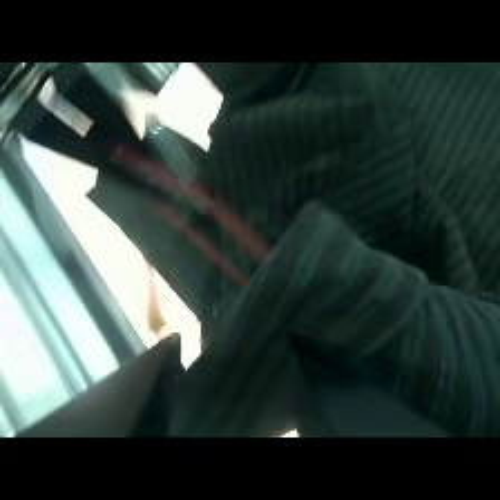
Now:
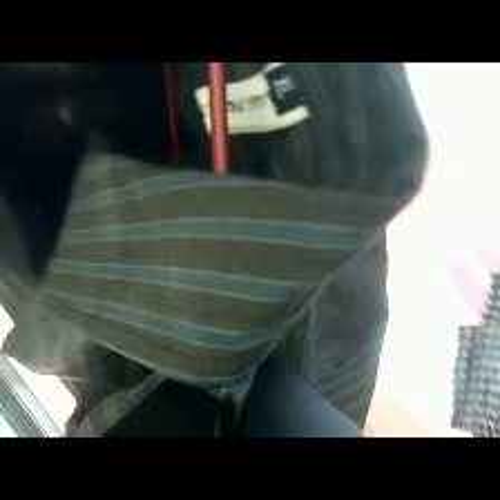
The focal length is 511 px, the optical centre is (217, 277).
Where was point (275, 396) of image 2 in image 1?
on the gripper
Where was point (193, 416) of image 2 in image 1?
on the gripper
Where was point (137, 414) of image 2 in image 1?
on the gripper
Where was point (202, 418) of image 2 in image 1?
on the gripper
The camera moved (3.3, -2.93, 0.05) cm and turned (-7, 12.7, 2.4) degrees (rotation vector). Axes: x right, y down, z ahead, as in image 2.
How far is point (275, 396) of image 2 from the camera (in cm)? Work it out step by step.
In image 1: it moves with the camera, so can't triangulate
Estimated depth ≈ 11.8 cm
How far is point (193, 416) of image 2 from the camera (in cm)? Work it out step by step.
In image 1: it moves with the camera, so can't triangulate
Estimated depth ≈ 10.9 cm
